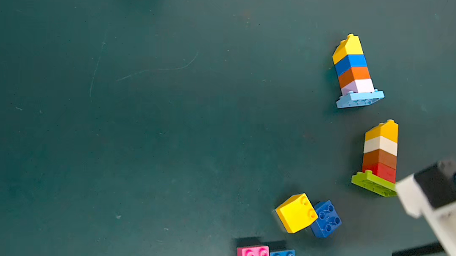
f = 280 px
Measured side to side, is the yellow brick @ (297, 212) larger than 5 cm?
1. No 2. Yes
1.
